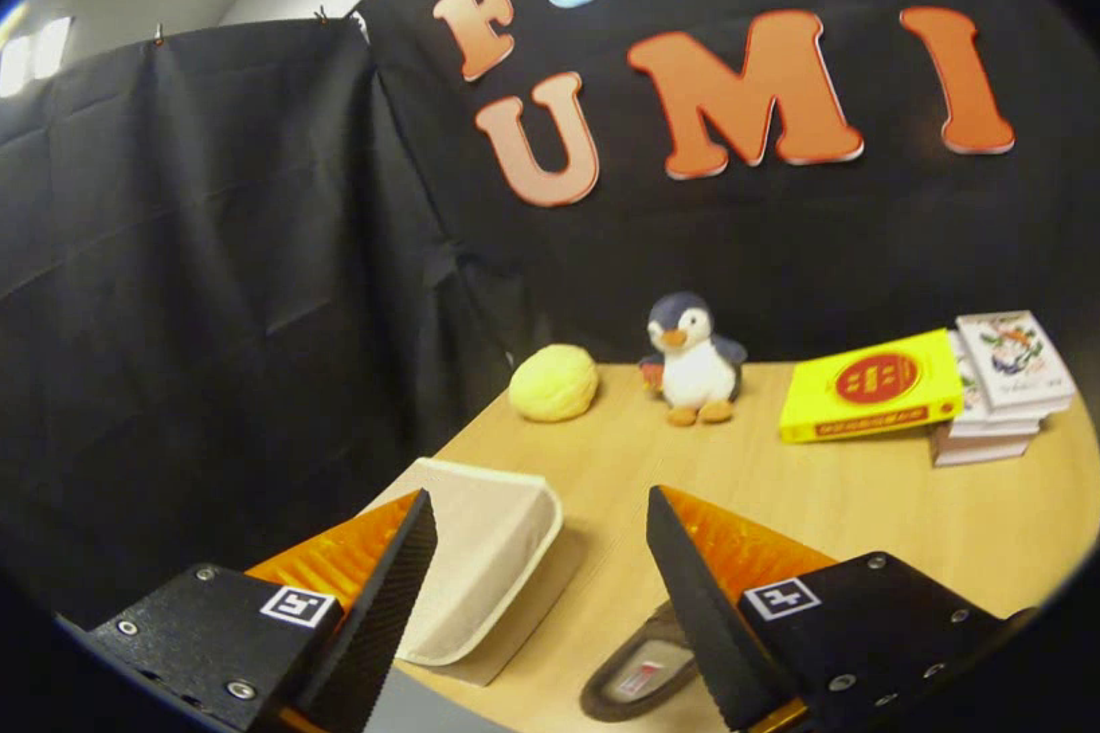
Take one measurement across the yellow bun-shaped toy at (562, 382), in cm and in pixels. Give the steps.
Physical size ~ 15.9 cm
Opposite edges: (511, 382), (598, 382)
Size in pixels = 598 - 511 = 87 px
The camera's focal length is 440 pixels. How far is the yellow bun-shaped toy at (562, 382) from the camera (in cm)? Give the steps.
Depth = focal length * physical size / size in pixels = 440 * 15.9 / 87 = 80.4 cm
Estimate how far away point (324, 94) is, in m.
1.027
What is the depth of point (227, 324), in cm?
83.8
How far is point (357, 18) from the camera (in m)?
1.049
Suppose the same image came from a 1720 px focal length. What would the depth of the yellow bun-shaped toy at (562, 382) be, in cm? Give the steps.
Depth = focal length * physical size / size in pixels = 1720 * 15.9 / 87 = 314.3 cm
